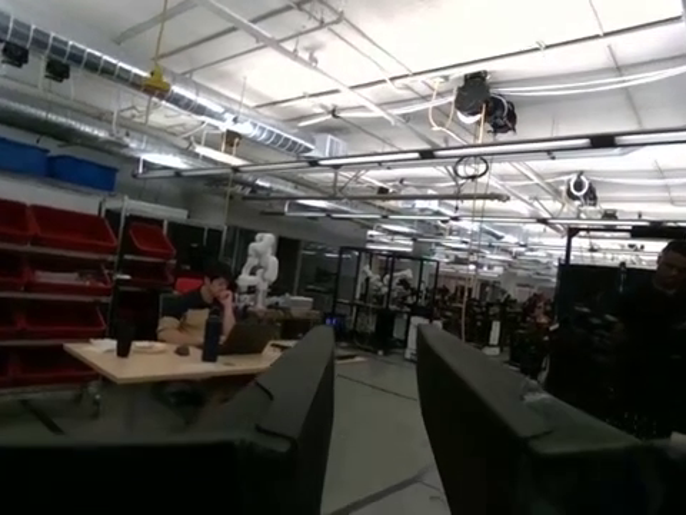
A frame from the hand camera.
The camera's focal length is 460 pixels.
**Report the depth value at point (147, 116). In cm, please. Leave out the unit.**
477.3

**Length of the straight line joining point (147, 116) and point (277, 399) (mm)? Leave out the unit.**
5341

